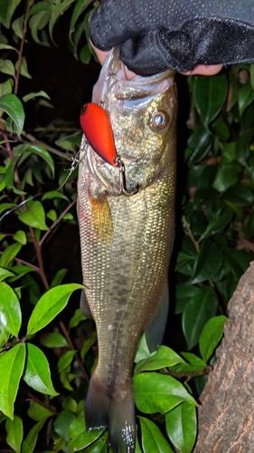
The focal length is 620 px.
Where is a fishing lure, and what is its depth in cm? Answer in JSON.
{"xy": [103, 139], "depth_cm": 46.7}
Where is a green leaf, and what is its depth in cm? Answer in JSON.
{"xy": [158, 392], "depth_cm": 50.3}
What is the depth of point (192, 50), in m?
0.44
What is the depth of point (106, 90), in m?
0.48
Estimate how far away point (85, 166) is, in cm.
50.2
